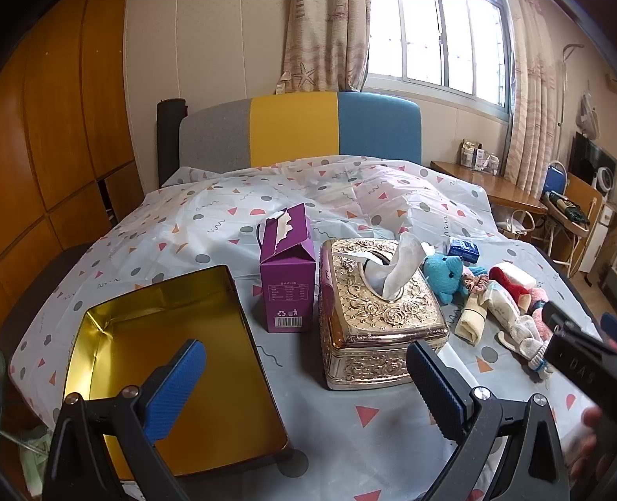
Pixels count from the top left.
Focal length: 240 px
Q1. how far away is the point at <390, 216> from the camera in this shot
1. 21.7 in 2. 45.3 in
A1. 1.

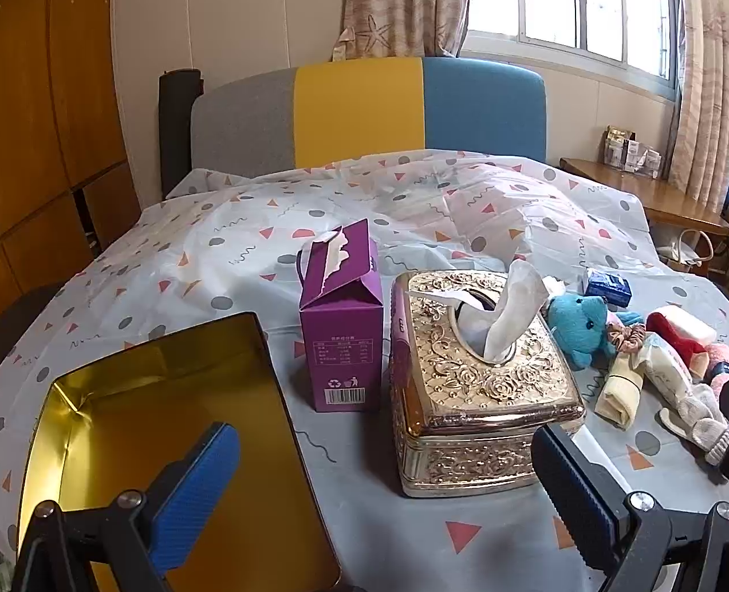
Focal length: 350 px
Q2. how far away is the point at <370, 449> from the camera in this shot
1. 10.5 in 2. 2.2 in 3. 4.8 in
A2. 1.

